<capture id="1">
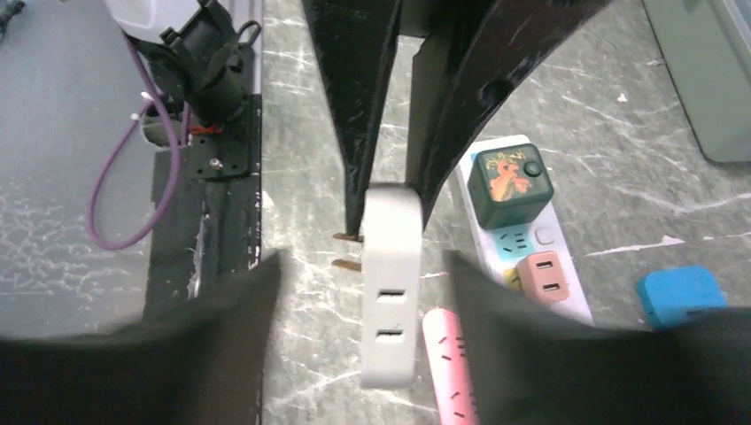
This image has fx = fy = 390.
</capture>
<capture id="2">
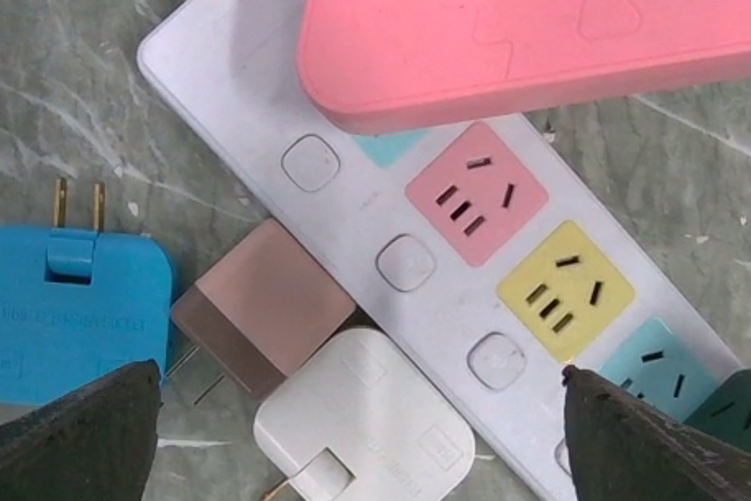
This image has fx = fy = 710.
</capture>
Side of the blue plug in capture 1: right.
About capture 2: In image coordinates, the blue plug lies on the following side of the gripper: left.
